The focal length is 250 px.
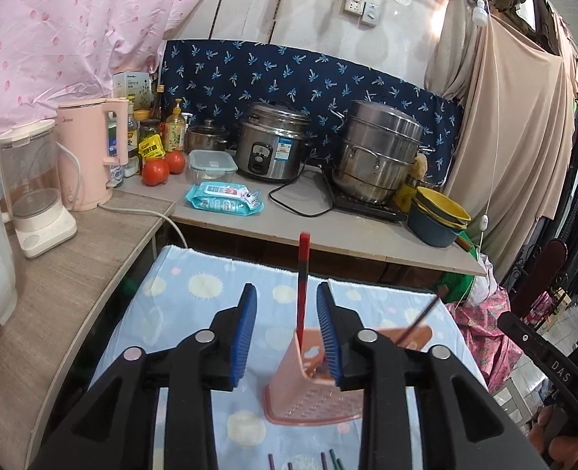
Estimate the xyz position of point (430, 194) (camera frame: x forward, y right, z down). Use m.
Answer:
(0.825, 0.540, -0.148)

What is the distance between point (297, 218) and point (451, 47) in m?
1.168

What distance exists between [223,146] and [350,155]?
503 mm

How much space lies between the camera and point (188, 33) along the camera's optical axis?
31.94 inches

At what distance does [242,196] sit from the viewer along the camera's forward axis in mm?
638

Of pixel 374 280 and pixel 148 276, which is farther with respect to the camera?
pixel 374 280

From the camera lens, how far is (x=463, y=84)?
0.814 m

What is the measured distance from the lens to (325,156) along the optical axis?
1109 mm

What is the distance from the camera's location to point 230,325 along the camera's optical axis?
0.283ft

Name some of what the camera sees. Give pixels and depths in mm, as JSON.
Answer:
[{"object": "counter", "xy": [305, 225], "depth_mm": 664}, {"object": "rice cooker", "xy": [271, 149], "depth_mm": 767}, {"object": "kettle", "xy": [88, 157], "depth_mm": 376}, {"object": "steel steamer pot", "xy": [378, 153], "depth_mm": 700}, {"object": "red chopstick", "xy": [302, 282], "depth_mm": 194}, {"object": "pink perforated utensil basket", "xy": [309, 390], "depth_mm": 192}]

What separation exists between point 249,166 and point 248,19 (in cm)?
75.8

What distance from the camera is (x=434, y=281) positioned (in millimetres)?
876

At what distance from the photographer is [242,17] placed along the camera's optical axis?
795 millimetres

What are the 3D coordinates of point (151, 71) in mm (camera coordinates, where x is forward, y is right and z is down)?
(807, -625, -731)

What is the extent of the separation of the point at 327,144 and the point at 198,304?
0.928 metres

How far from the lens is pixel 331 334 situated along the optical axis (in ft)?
0.283

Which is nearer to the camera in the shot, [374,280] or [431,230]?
[431,230]

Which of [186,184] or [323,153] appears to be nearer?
[186,184]
